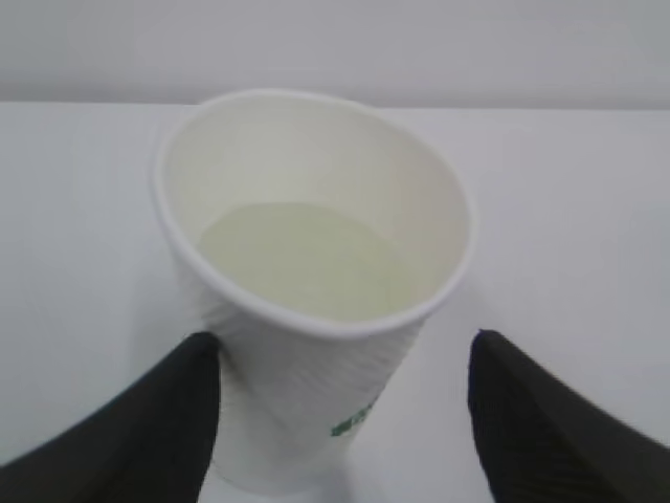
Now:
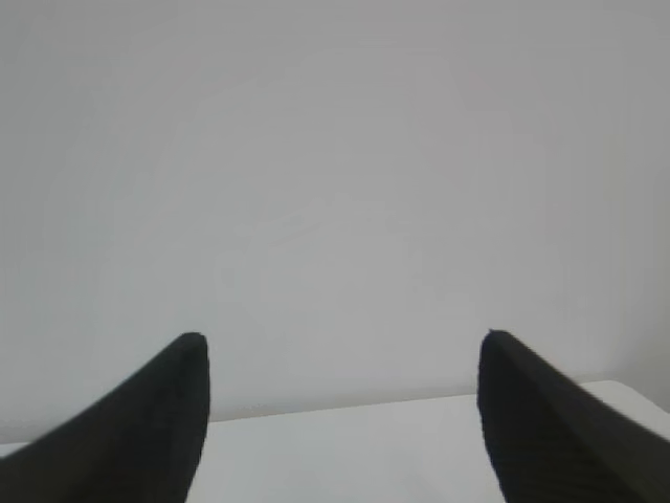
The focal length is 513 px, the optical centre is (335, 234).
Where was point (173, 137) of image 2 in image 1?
out of view
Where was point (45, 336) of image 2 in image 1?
out of view
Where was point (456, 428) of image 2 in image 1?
[607, 133]
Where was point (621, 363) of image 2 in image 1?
out of view
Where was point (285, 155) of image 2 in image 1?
out of view
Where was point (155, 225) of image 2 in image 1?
out of view
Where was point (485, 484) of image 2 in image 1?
[651, 189]
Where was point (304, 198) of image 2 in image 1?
out of view
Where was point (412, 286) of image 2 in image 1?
out of view
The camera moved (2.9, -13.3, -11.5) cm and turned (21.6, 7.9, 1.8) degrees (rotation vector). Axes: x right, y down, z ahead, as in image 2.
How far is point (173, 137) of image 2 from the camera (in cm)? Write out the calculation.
Match in image 1: out of view, so can't triangulate
Depth by eye ≈ 41.4 cm
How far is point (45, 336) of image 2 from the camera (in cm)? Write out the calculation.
Match in image 1: out of view, so can't triangulate
Depth by eye ≈ 43.0 cm
